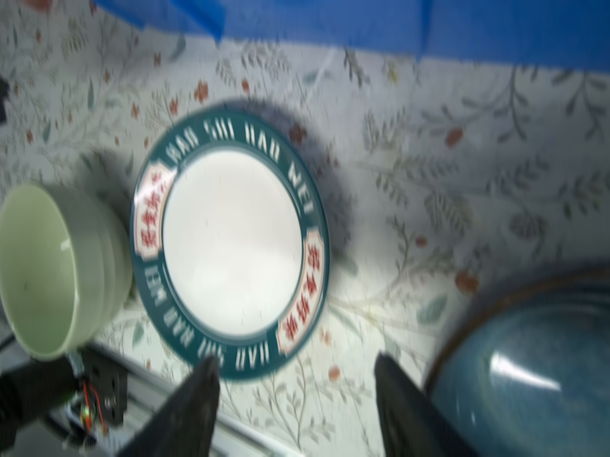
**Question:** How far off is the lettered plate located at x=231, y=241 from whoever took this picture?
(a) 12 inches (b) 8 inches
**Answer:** b

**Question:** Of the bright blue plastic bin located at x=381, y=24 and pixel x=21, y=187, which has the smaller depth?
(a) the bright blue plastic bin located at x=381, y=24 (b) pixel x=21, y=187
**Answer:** a

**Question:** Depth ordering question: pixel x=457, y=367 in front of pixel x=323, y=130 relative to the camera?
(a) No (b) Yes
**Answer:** b

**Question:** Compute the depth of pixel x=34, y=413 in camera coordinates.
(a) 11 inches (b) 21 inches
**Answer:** a

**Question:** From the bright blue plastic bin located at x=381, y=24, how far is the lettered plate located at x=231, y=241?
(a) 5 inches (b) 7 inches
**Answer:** b

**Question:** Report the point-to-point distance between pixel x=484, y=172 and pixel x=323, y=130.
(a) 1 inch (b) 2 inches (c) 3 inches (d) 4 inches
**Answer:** d

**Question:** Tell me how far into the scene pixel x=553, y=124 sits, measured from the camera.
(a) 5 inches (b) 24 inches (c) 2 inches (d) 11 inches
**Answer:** a

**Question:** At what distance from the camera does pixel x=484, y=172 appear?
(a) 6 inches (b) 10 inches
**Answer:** a

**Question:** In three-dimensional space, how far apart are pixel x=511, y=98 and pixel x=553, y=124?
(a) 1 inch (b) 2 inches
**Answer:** a

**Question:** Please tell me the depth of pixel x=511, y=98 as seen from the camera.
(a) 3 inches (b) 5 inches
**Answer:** b

